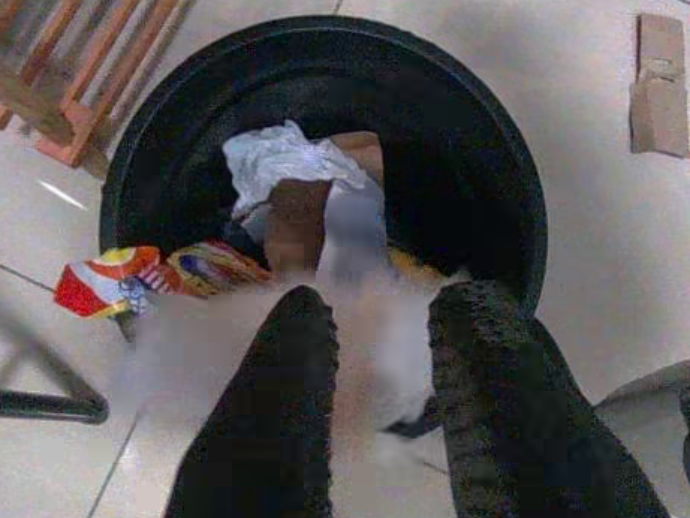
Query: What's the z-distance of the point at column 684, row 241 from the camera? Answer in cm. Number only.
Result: 65.4
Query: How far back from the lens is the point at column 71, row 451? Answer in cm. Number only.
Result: 57.0
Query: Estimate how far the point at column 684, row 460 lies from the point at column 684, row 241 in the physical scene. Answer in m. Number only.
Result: 0.431
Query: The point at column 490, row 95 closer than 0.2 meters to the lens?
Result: No.
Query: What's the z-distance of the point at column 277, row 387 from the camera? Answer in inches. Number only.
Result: 2.7
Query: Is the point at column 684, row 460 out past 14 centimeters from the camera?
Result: Yes.
